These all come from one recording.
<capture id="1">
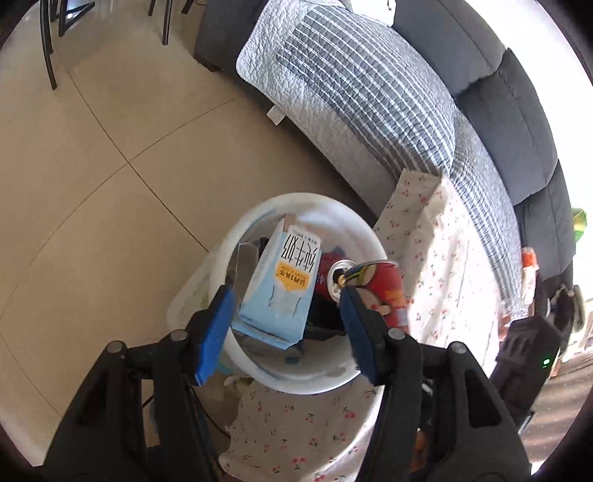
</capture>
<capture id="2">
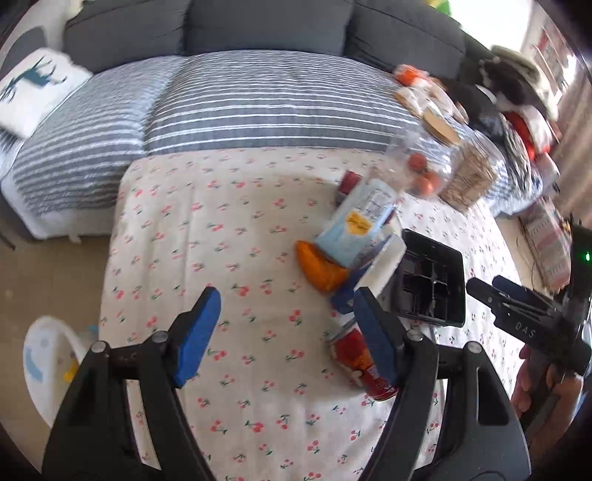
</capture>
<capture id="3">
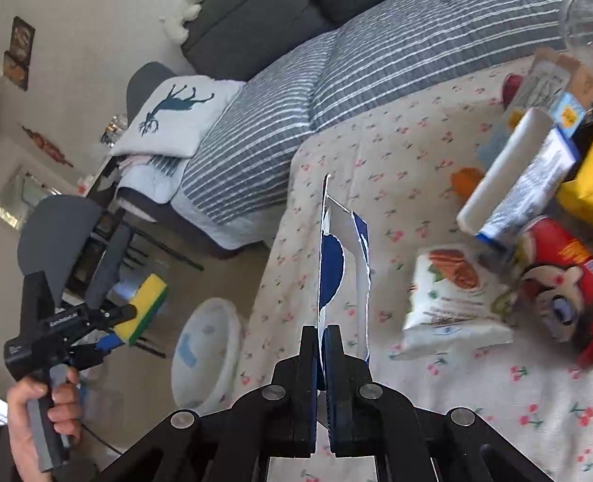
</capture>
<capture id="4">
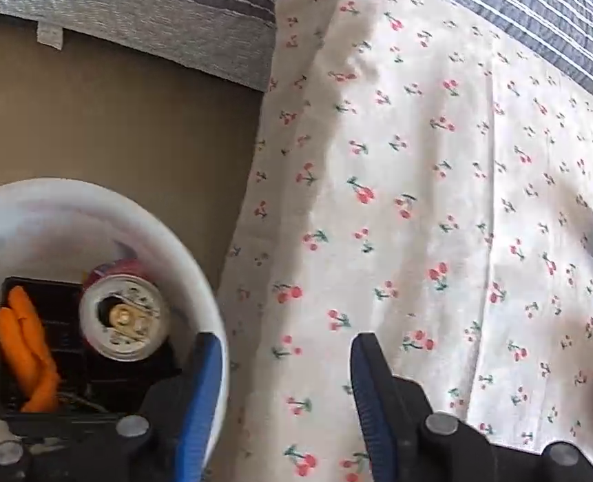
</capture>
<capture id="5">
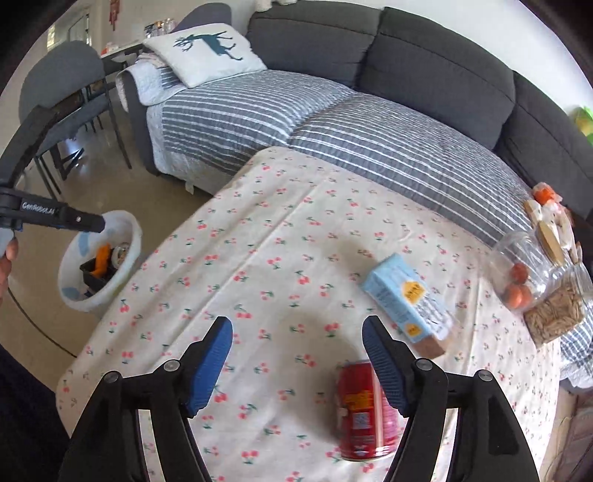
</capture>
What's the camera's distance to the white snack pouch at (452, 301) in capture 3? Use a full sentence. From the lens, the white snack pouch at (452, 301) in capture 3 is about 17.7 cm away.
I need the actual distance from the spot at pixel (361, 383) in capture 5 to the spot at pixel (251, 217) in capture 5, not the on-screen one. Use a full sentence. Going straight from the spot at pixel (361, 383) in capture 5 to the spot at pixel (251, 217) in capture 5 covers 23.6 cm.
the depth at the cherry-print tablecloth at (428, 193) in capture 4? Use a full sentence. The range from the camera to the cherry-print tablecloth at (428, 193) in capture 4 is 25.0 cm.
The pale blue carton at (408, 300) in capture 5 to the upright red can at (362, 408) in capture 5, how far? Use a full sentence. The direct distance between the pale blue carton at (408, 300) in capture 5 and the upright red can at (362, 408) in capture 5 works out to 11.3 cm.
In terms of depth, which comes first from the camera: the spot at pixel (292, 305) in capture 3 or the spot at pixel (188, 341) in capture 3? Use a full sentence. Between the spot at pixel (292, 305) in capture 3 and the spot at pixel (188, 341) in capture 3, the one that comes first in depth is the spot at pixel (292, 305) in capture 3.
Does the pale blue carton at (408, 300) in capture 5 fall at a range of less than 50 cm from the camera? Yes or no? Yes
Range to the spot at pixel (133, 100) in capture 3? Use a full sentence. The picture puts the spot at pixel (133, 100) in capture 3 at a depth of 100.8 cm.
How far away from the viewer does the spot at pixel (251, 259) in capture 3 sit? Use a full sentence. The range from the camera to the spot at pixel (251, 259) in capture 3 is 103.2 cm.
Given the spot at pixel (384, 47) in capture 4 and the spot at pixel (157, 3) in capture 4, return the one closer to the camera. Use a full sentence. When the spot at pixel (384, 47) in capture 4 and the spot at pixel (157, 3) in capture 4 are compared by distance to the camera, the closer is the spot at pixel (384, 47) in capture 4.
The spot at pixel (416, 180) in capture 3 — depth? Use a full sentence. Seen from the camera, the spot at pixel (416, 180) in capture 3 lies at a depth of 26.8 cm.
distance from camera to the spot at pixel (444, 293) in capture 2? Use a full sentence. From the lens, the spot at pixel (444, 293) in capture 2 is about 24.0 cm away.
